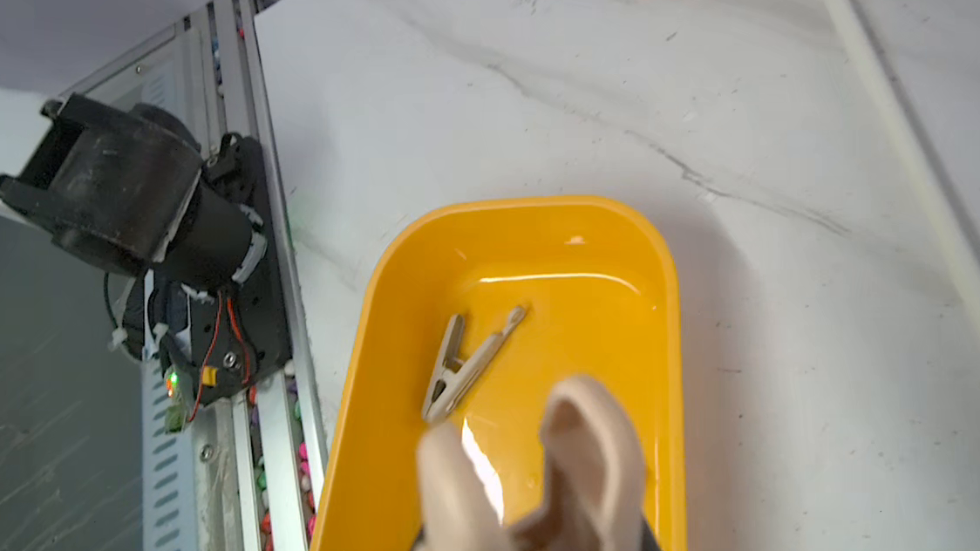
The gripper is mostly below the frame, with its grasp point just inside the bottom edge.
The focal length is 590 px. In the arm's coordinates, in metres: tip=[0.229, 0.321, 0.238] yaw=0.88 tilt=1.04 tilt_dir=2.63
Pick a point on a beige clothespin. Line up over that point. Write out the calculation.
Beige clothespin: pixel (542, 519)
Where the gripper would land: (530, 529)
Offset right in the image ≈ 0.005 m
Offset up in the image ≈ 0.002 m
Image right, in the arm's axes = (cos(yaw), sin(yaw)) = (cos(0.88), sin(0.88)) = (0.637, 0.771)
Image up, in the arm's axes = (-sin(yaw), cos(yaw)) = (-0.771, 0.637)
Move = offset right · image right + offset up · image up = 0.005 · (0.637, 0.771) + 0.002 · (-0.771, 0.637) = (0.002, 0.005) m
Target = tip + move = (0.229, 0.321) + (0.002, 0.005) = (0.231, 0.326) m
Length of the move = √(0.002² + 0.005²) = 0.005 m
Lined up to begin with (within 0.02 m)? 0.005 < 0.02, so yes
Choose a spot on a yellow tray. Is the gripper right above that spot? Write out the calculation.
Yellow tray: pixel (513, 207)
Where the gripper would land: (530, 529)
Offset right in the image ≈ -0.056 m
Offset up in the image ≈ 0.152 m
Image right, in the arm's axes = (cos(yaw), sin(yaw)) = (cos(0.88), sin(0.88)) = (0.637, 0.771)
Image up, in the arm's axes = (-sin(yaw), cos(yaw)) = (-0.771, 0.637)
Move = offset right · image right + offset up · image up = -0.056 · (0.637, 0.771) + 0.152 · (-0.771, 0.637) = (-0.153, 0.054) m
Target = tip + move = (0.229, 0.321) + (-0.153, 0.054) = (0.076, 0.375) m
Length of the move = √((-0.153)² + 0.054²) = 0.162 m
Lined up (within 0.02 m)? 0.162 ≥ 0.02, so no
